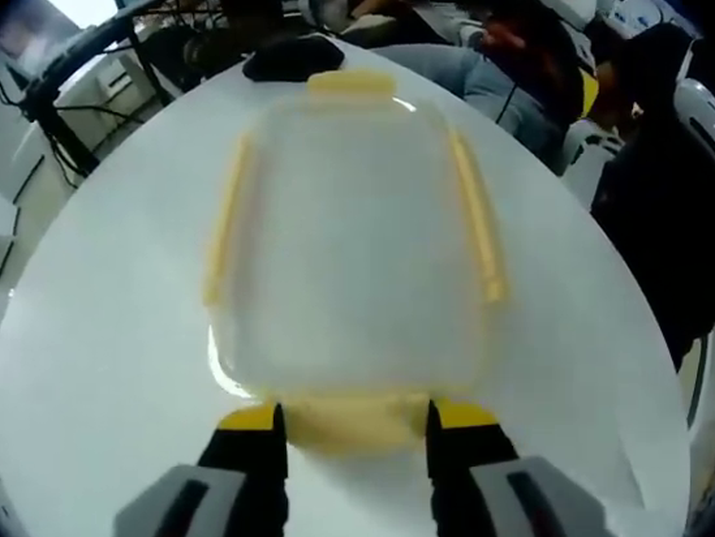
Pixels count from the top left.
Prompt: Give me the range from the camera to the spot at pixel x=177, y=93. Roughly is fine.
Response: Approximately 42 inches.

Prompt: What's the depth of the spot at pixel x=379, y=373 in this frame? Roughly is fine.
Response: Looks like 5 inches.

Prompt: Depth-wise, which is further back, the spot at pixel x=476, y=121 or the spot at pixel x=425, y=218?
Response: The spot at pixel x=476, y=121 is further away.

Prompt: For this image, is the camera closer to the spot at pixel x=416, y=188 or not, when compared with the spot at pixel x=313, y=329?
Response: No.

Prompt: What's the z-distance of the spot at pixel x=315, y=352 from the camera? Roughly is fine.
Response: The depth is 5 inches.

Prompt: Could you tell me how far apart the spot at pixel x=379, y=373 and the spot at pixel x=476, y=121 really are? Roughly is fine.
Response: About 8 inches.

